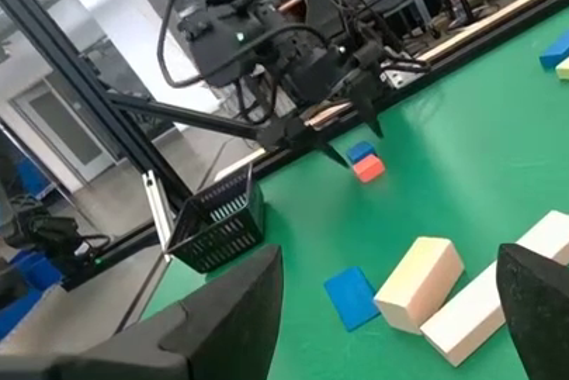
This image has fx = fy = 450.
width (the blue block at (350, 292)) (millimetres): 31
